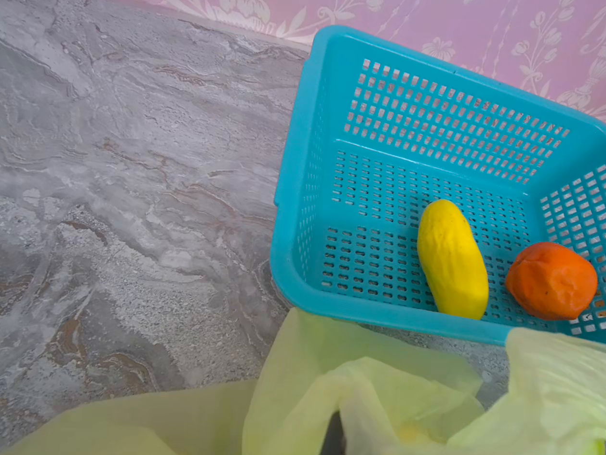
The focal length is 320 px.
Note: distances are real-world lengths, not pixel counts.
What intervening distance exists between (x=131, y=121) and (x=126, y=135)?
0.060ft

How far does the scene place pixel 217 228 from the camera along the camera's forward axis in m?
0.315

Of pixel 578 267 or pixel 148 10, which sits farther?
pixel 148 10

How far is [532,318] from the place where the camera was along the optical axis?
31.2 centimetres

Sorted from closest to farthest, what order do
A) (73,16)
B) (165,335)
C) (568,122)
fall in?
(165,335), (568,122), (73,16)

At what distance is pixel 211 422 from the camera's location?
0.786 ft

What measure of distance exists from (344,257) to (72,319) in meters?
0.219

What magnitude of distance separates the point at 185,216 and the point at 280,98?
0.183 m

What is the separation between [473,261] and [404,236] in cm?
8.1

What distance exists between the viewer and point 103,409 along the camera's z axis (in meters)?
0.238

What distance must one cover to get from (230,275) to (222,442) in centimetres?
12.0

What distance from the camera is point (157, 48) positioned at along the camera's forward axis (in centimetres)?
40.9

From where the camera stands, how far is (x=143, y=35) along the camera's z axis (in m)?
0.416

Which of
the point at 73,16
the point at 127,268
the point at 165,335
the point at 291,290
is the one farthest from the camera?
the point at 73,16

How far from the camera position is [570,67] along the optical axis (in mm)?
471

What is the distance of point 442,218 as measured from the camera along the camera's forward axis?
30.1 centimetres

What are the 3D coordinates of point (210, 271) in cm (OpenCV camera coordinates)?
(-7.7, 3.6, 29.5)

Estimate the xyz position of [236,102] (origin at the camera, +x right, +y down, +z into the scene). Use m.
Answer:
(-0.072, -0.133, 0.393)

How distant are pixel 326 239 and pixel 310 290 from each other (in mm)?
137

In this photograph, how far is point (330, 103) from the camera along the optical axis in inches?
14.04

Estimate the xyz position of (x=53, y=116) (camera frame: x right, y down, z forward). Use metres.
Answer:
(-0.227, -0.095, 0.344)

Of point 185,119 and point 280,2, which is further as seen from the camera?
point 280,2

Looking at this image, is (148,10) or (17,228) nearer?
(17,228)
